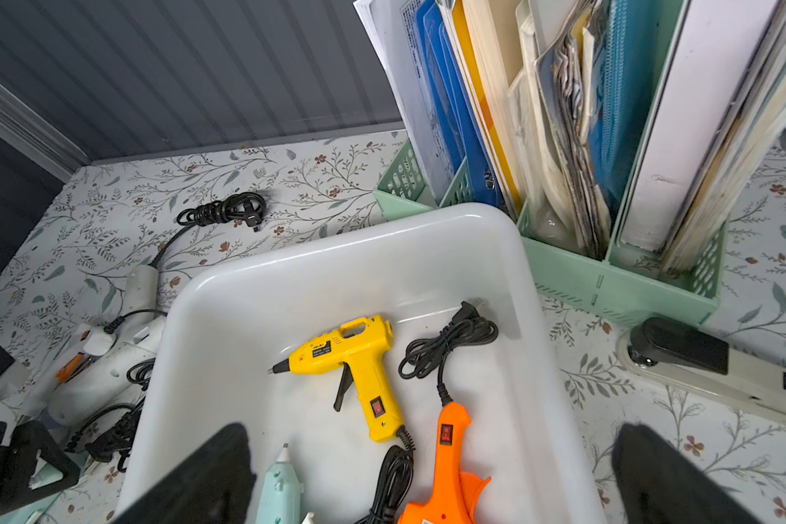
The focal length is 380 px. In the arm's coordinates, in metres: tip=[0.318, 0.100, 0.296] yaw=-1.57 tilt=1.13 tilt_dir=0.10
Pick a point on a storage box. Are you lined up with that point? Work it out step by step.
Storage box: pixel (401, 269)
Spot straight below the gripper: (508, 512)
Error right in the image ≈ -0.080 m
Error up in the image ≈ 0.175 m
Image right, in the arm's axes = (cos(yaw), sin(yaw)) = (cos(-1.57), sin(-1.57)) = (0.001, -1.000)
Image up, in the arm's axes = (-sin(yaw), cos(yaw)) = (1.000, 0.001)
Move = error right × image right + error up × image up = -0.080 × (0.001, -1.000) + 0.175 × (1.000, 0.001) = (0.175, 0.080) m
Goal = tip + move = (0.318, 0.100) + (0.175, 0.080) = (0.493, 0.180) m
Length of the move = √(0.175² + 0.080²) = 0.192 m
Lined up (within 0.02 m)? 0.192 ≥ 0.02, so no
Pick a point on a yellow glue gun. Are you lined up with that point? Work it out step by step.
Yellow glue gun: pixel (348, 348)
Spot straight below the gripper: (508, 512)
Error right in the image ≈ -0.145 m
Error up in the image ≈ 0.125 m
Image right, in the arm's axes = (cos(yaw), sin(yaw)) = (cos(-1.57), sin(-1.57)) = (0.001, -1.000)
Image up, in the arm's axes = (-sin(yaw), cos(yaw)) = (1.000, 0.001)
Move = error right × image right + error up × image up = -0.145 × (0.001, -1.000) + 0.125 × (1.000, 0.001) = (0.125, 0.145) m
Goal = tip + move = (0.318, 0.100) + (0.125, 0.145) = (0.443, 0.245) m
Length of the move = √(0.125² + 0.145²) = 0.191 m
Lined up (within 0.02 m)? 0.191 ≥ 0.02, so no
